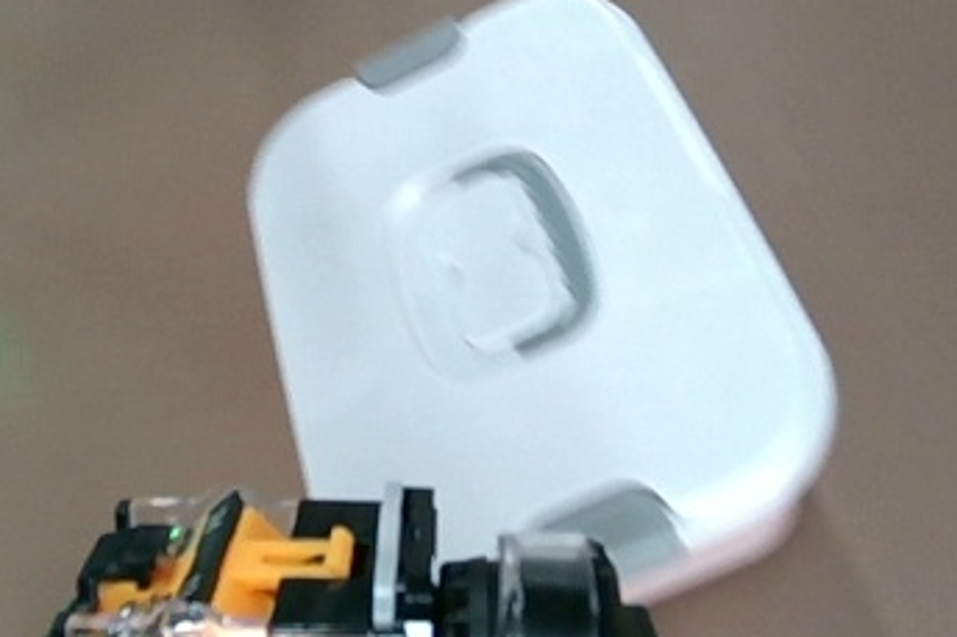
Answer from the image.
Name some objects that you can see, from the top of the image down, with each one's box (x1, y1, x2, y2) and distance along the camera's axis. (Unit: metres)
- small black metal part: [398, 487, 437, 620], 0.138 m
- small black metal part: [178, 492, 245, 604], 0.135 m
- small black metal part: [270, 498, 378, 637], 0.127 m
- small black metal part: [75, 523, 170, 606], 0.133 m

